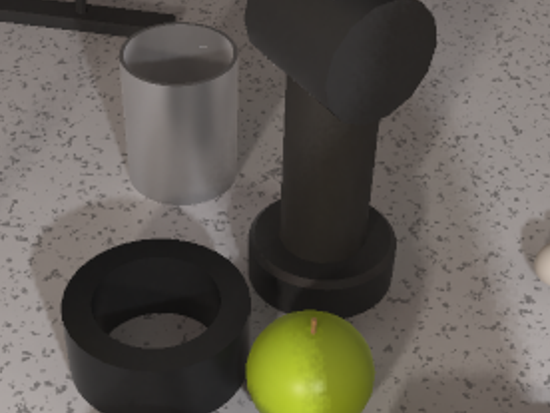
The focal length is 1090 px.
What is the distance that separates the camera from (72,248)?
0.736 m

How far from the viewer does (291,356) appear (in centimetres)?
58.0

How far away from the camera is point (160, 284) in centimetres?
67.4

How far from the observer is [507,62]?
92.7 cm

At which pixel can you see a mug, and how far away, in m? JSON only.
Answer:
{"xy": [180, 118], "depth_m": 0.727}
